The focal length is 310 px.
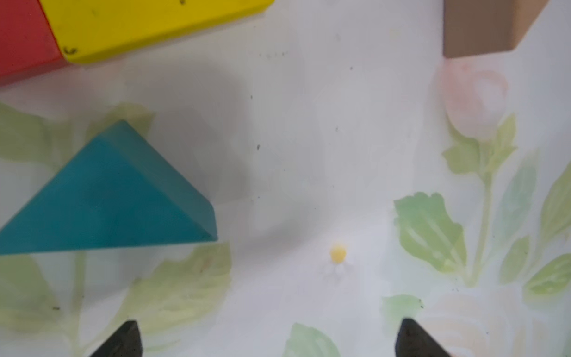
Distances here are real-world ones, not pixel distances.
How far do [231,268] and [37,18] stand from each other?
9.6 cm

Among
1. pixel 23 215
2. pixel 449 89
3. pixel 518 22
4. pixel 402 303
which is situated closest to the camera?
pixel 23 215

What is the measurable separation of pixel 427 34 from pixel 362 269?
0.314 feet

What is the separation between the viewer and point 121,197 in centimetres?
7.7

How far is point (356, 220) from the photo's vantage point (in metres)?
0.135

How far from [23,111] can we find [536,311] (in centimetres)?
25.3

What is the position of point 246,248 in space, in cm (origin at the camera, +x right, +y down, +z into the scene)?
(-1.6, 2.5, 12.3)

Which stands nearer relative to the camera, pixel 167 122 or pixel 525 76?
pixel 167 122

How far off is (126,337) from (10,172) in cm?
6.1

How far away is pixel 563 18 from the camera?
0.140 metres

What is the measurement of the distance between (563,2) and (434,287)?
13.3 centimetres

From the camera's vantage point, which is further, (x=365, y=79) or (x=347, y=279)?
(x=347, y=279)

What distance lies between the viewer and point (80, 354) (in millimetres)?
115

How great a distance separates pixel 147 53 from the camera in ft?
0.317

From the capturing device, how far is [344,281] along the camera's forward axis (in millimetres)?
140

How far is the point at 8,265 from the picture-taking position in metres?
0.100

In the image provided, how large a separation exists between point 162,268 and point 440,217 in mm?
122

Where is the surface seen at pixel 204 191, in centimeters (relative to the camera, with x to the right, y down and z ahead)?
(-3.0, 0.4, 11.3)

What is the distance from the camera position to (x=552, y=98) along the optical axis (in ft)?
0.490

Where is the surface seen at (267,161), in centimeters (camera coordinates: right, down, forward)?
(-0.7, -0.6, 11.7)

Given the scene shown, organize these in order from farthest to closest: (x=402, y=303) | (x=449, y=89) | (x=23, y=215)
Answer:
1. (x=402, y=303)
2. (x=449, y=89)
3. (x=23, y=215)

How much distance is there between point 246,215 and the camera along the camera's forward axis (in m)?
0.120

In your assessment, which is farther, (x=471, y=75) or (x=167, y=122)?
(x=471, y=75)
